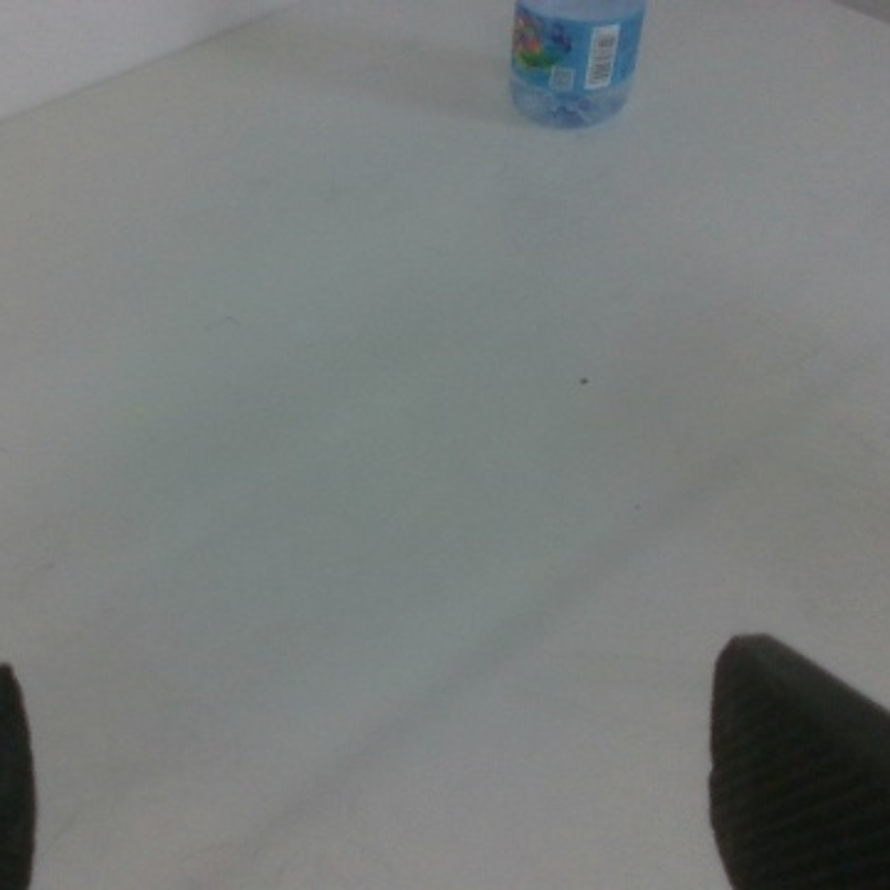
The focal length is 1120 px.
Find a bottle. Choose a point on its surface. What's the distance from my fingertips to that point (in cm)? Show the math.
Where the fingertips would meet: at (386, 735), depth: about 11.9 cm
Bottle: at (579, 65), depth: about 56.1 cm
Ahead = object depth - fingertip depth = 56.1 - 11.9 = 44.2 cm
Right of the fingertips: about 11.1 cm
Down from the fingertips: about -22.0 cm
Distance = sqrt(ahead^2 + right^2 + down^2) = sqrt(44.2^2 + 11.1^2 + (-22.0)^2) = 50.6 cm
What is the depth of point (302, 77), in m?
0.672
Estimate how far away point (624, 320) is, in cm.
49.7
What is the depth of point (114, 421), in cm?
47.2
